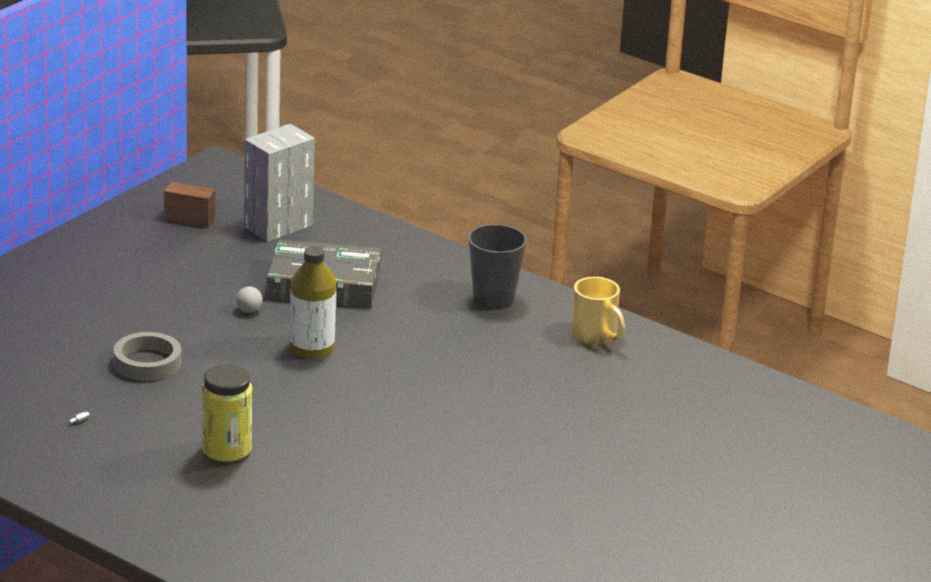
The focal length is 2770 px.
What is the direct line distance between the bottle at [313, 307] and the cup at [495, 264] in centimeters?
31 centimetres
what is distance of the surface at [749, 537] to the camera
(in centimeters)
376 centimetres
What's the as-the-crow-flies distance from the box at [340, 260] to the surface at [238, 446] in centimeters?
53 centimetres
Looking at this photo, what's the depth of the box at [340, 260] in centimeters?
429 centimetres
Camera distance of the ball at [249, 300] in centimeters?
419 centimetres
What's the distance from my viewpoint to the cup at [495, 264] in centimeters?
421 centimetres
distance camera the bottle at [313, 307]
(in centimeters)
407 centimetres
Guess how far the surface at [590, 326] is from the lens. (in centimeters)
417 centimetres
